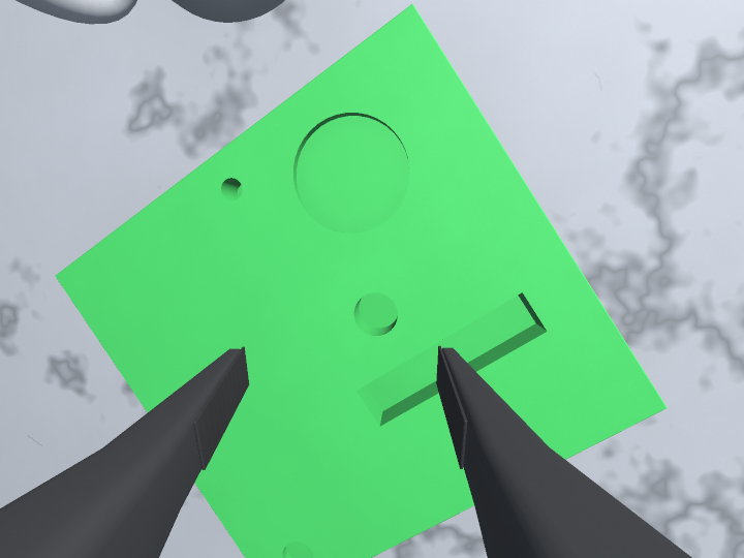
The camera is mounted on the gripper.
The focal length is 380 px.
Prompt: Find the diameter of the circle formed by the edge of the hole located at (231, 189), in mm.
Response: 9

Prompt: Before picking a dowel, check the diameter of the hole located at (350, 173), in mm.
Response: 45

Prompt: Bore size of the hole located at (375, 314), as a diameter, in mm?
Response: 17

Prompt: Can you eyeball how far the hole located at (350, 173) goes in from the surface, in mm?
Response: 4

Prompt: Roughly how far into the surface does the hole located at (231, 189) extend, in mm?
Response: 14

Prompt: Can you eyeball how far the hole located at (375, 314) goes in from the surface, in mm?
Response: 14

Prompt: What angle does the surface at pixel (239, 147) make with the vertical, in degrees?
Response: 90

